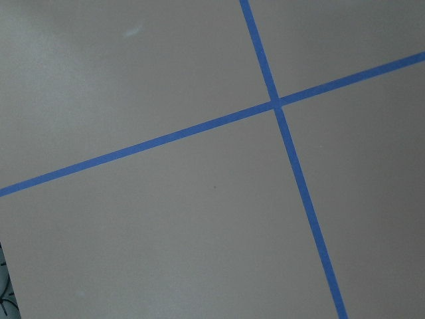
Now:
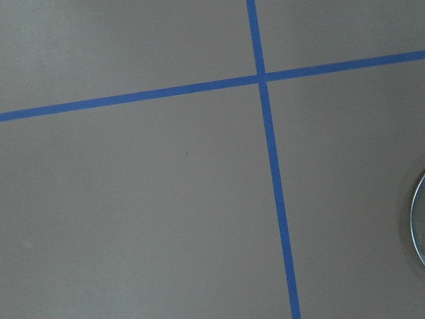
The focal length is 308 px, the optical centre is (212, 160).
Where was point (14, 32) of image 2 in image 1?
[40, 100]
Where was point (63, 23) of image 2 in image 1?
[83, 84]
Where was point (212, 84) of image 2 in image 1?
[228, 118]
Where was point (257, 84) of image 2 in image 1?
[272, 110]
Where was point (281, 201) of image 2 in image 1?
[315, 220]
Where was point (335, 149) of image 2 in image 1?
[361, 161]
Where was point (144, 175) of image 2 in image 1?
[178, 214]
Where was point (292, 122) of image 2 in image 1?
[313, 141]
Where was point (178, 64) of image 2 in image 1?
[193, 103]
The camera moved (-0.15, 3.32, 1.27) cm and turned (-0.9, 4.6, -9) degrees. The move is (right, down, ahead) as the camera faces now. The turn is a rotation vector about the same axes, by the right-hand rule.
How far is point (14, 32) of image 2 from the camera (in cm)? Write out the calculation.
Same point in image 1: (40, 100)
Lens distortion: small
Corrected for the turn = (40, 100) rotated by (0.9, -4.6, 9) degrees = (18, 62)
Shift in y = 62 − 32 = 30 px
Pixels from centre = 62 − 160 = -98 px
Depth = (focal length × move down − pixels from centre × move ahead) ÷ shift = (308 × 3.32 − (-98) × 1.27) ÷ 30 = (1022.56 − (-124.46)) ÷ 30 = 1147.02 ÷ 30 = 38.2 cm
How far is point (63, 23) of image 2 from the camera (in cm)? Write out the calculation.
Same point in image 1: (83, 84)
Lens distortion: small
Corrected for the turn = (83, 84) rotated by (0.9, -4.6, 9) degrees = (67, 54)
Shift in y = 54 − 23 = 31 px
Pixels from centre = 54 − 160 = -106 px
Depth = (focal length × move down − pixels from centre × move ahead) ÷ shift = (308 × 3.32 − (-106) × 1.27) ÷ 31 = (1022.56 − (-134.62)) ÷ 31 = 1157.18 ÷ 31 = 37.3 cm
